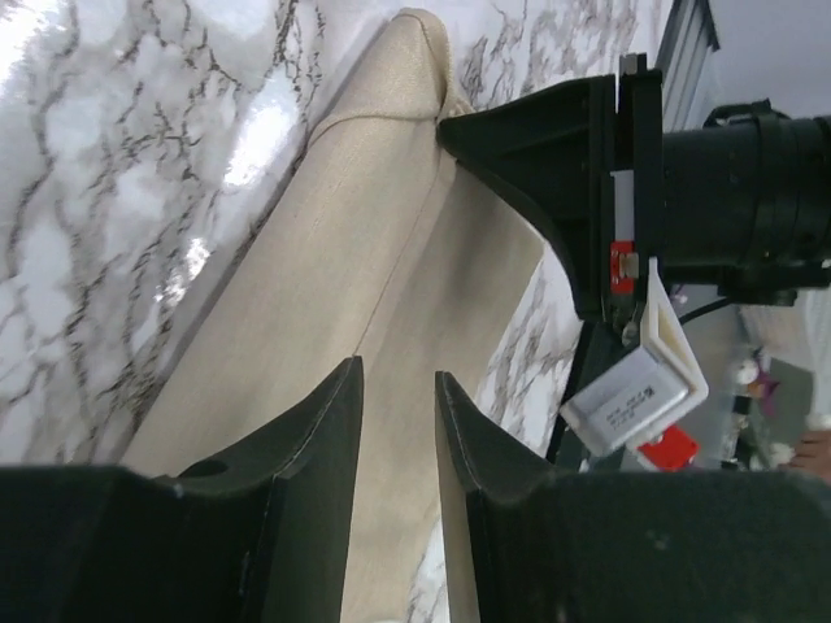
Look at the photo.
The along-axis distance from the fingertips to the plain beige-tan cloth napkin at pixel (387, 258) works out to 9 centimetres.
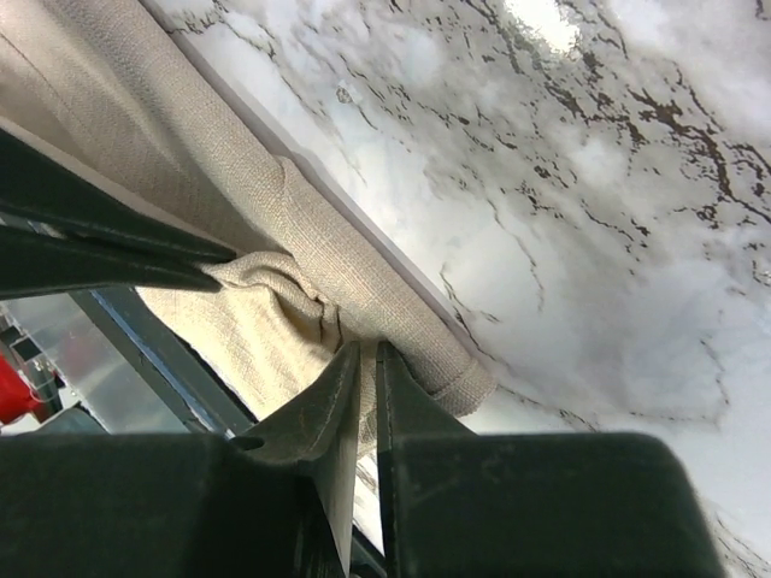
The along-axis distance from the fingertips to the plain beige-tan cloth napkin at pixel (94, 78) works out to 7 centimetres.
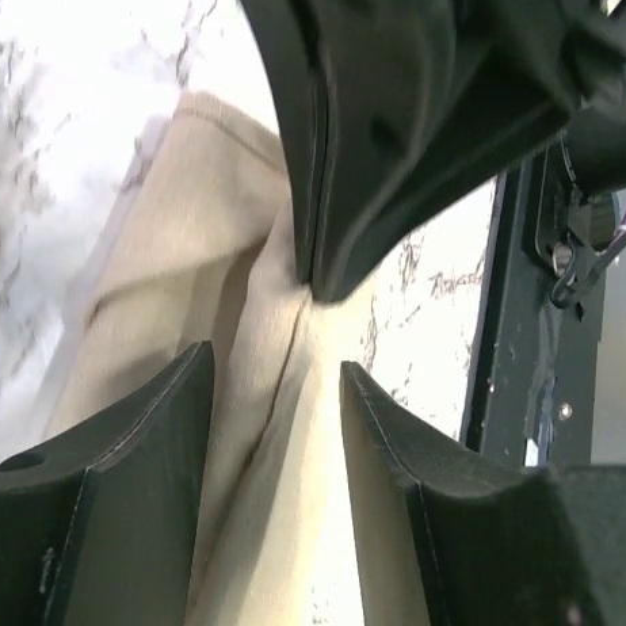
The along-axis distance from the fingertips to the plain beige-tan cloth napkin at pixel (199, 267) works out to 3 centimetres.
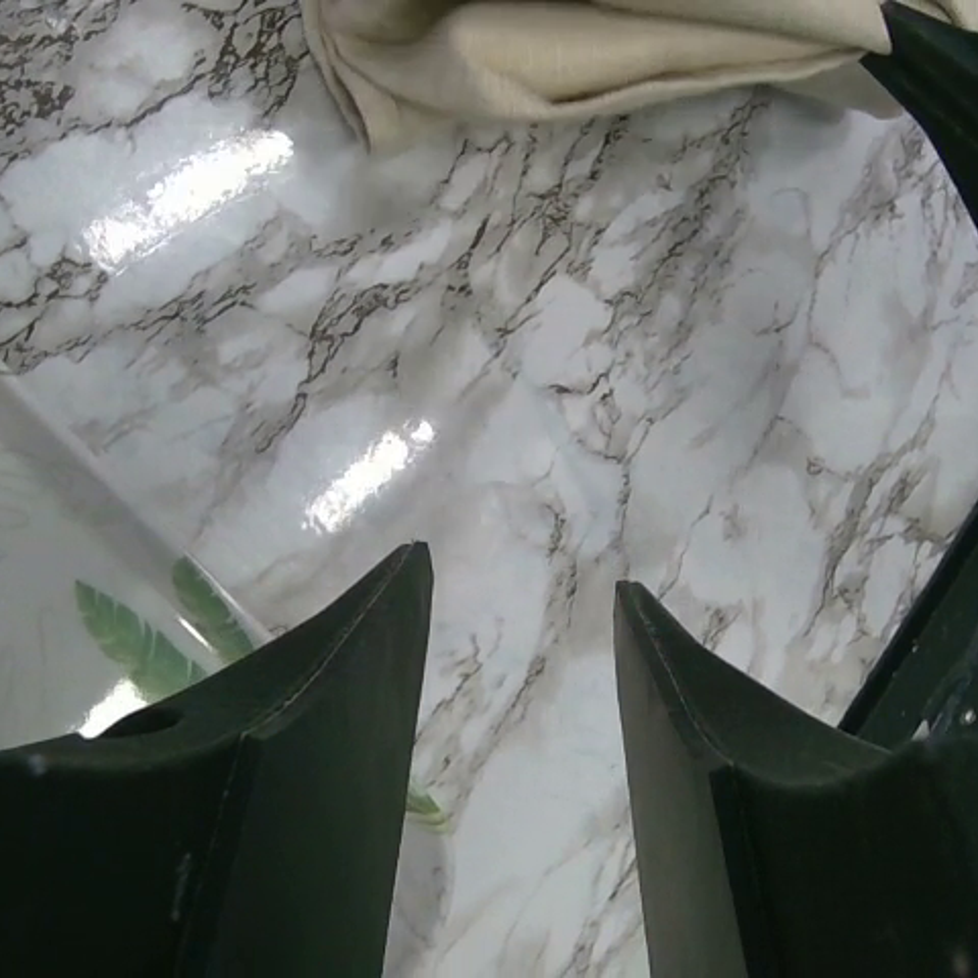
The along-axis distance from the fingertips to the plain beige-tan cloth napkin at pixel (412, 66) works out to 15 centimetres.
